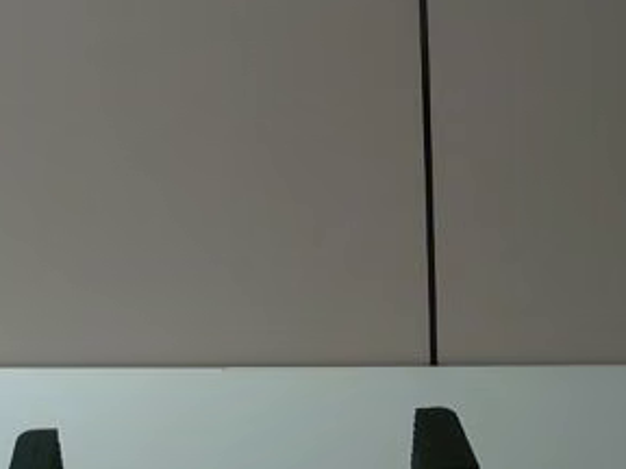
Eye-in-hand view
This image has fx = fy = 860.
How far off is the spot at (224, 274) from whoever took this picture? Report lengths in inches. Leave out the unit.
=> 20.9
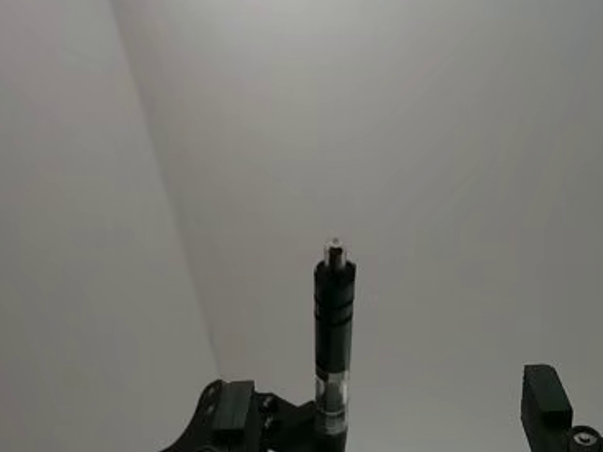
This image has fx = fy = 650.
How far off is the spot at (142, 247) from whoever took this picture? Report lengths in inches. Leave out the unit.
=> 37.2
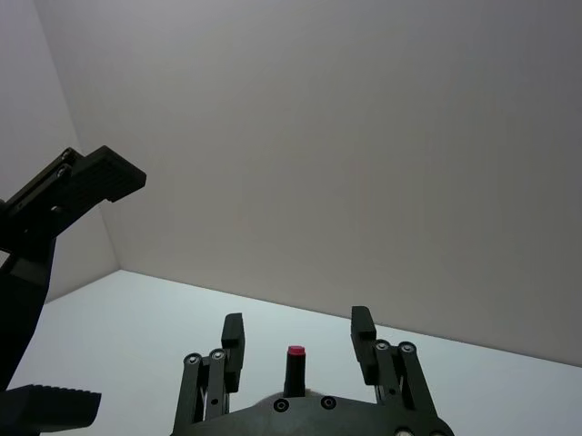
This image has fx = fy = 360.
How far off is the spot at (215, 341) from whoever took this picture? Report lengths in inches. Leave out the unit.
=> 22.2
